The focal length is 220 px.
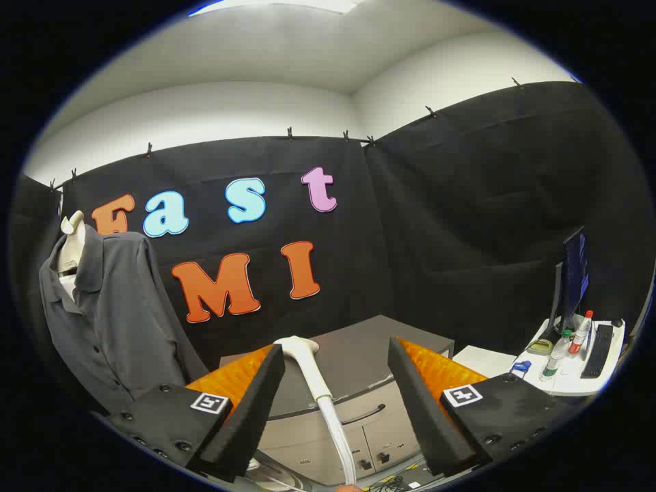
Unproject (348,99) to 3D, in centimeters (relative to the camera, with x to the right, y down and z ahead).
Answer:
(20.6, -179.8, 188.8)

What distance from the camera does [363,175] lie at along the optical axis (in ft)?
4.79

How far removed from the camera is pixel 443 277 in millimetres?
1065

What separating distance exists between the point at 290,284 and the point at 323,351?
639 mm

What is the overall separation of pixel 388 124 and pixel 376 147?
397 mm

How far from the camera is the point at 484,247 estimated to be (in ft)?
2.88

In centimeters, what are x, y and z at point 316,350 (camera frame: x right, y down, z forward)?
(-3.1, 30.9, 52.3)

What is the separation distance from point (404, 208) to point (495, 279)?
0.72m

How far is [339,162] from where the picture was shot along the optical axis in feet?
4.58

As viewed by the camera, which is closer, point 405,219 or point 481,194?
point 481,194

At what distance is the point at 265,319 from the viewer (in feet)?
3.38

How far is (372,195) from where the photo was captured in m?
1.46

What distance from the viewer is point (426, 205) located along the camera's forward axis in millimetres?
1156

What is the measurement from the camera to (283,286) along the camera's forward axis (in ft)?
3.62

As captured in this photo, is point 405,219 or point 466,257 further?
point 405,219

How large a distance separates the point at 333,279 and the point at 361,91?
85.79 inches

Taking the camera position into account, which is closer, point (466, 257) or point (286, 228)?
point (466, 257)
